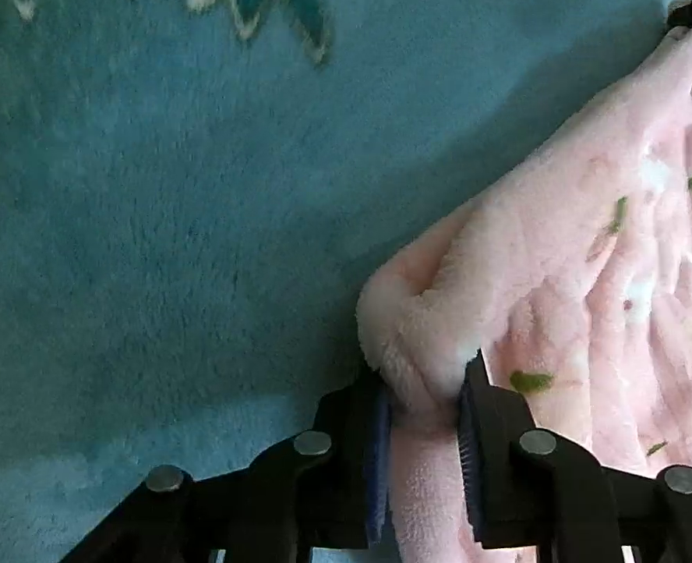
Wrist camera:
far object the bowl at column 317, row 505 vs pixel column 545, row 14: bowl not found
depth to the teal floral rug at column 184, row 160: 10 cm
